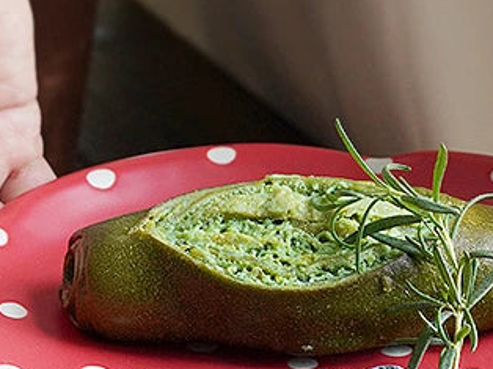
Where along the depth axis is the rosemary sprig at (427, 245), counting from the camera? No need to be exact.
Around 0.73 meters.
